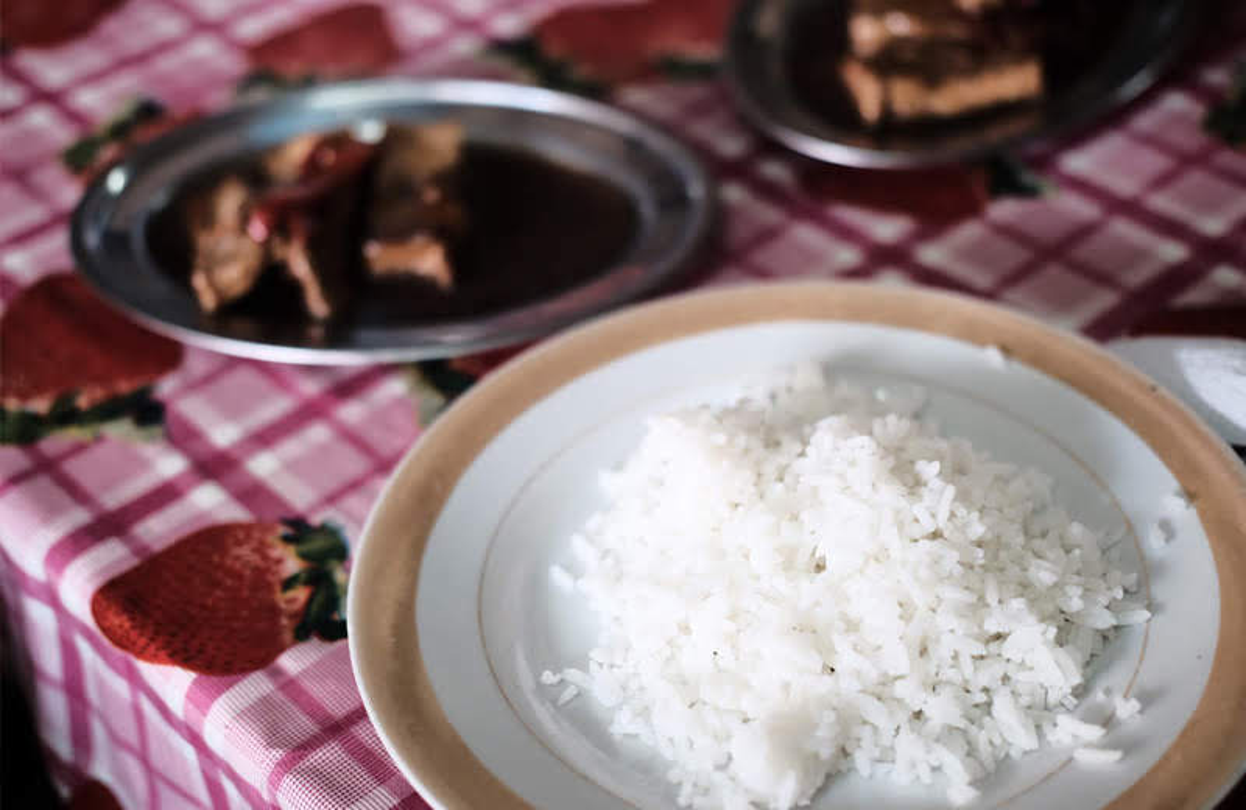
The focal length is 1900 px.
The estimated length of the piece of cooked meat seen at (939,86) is 69 millimetres.
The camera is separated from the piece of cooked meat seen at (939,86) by 678 millimetres.
